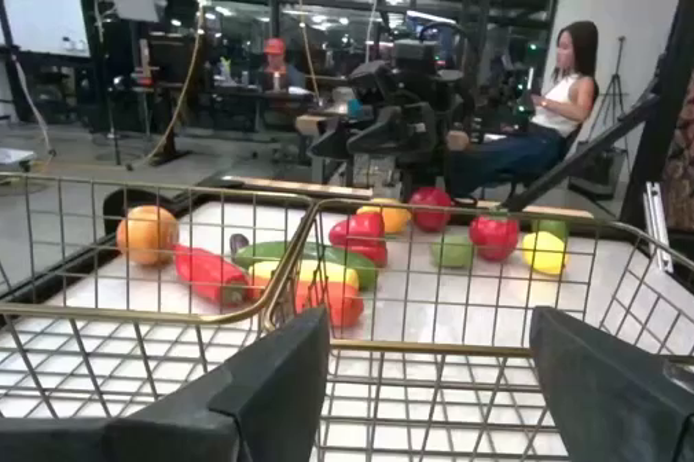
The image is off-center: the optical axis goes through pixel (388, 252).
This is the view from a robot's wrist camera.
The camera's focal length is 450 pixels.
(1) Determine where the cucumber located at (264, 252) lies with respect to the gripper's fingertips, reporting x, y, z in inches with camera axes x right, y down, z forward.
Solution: [-6.1, -0.7, 16.1]
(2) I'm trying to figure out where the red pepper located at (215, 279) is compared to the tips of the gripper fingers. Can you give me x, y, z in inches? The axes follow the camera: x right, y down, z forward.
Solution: [-7.4, 0.4, 13.5]
